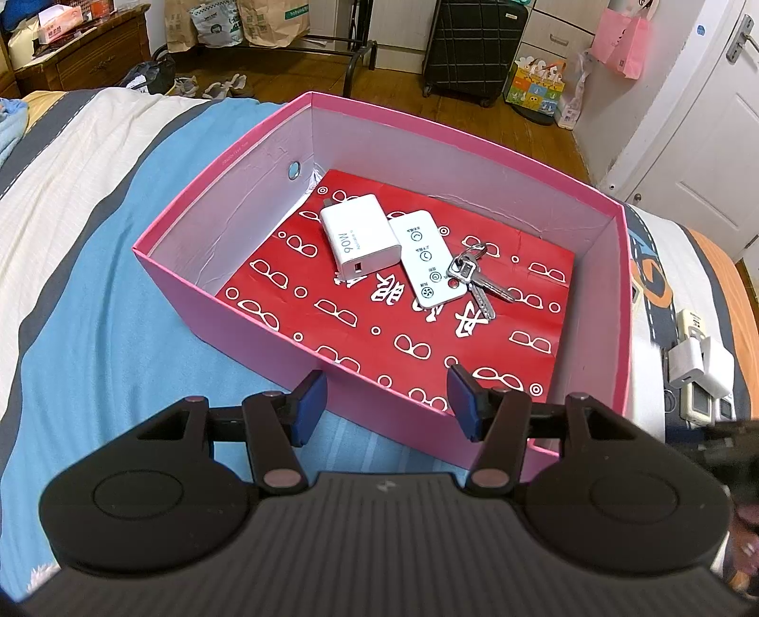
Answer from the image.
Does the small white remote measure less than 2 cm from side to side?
no

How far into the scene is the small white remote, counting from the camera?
In camera coordinates, the small white remote has a depth of 27.4 cm.

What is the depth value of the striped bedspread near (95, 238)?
The camera is separated from the striped bedspread by 28.5 cm.

